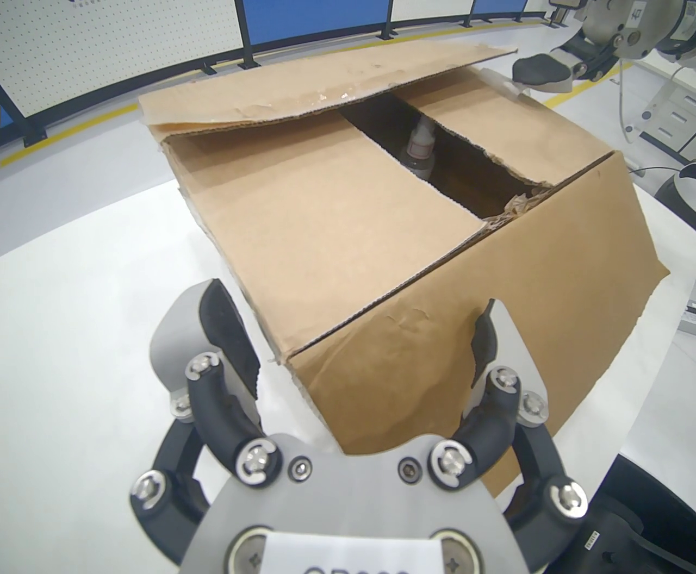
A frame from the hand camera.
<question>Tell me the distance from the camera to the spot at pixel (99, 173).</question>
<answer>~121.5 cm.</answer>
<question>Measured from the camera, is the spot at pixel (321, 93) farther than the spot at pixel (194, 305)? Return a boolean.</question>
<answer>True</answer>
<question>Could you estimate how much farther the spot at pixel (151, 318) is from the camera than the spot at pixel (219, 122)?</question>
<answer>~12.9 cm.</answer>
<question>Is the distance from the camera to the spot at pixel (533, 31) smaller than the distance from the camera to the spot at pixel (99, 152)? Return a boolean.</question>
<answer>False</answer>
